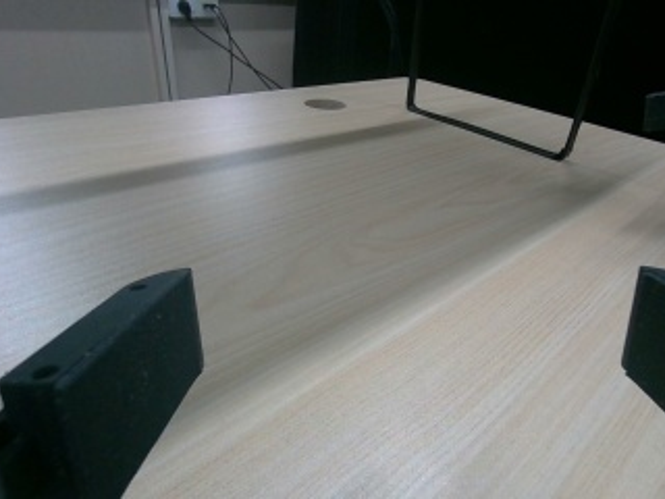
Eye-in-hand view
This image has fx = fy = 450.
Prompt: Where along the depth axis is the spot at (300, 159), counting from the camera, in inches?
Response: Around 15.2 inches.

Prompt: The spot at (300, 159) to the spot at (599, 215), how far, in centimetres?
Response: Just about 24.3 centimetres.

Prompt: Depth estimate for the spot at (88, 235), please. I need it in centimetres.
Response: Roughly 26.2 centimetres from the viewpoint.

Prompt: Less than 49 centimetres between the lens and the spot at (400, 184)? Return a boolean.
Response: true

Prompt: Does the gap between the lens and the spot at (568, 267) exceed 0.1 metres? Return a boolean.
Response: true

